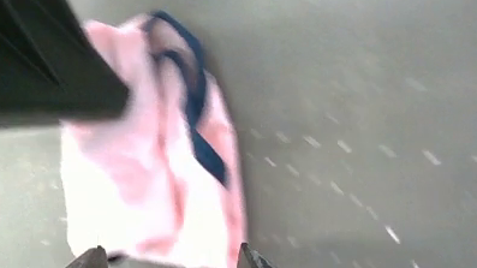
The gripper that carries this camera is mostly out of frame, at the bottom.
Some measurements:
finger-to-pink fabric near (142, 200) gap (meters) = 0.05
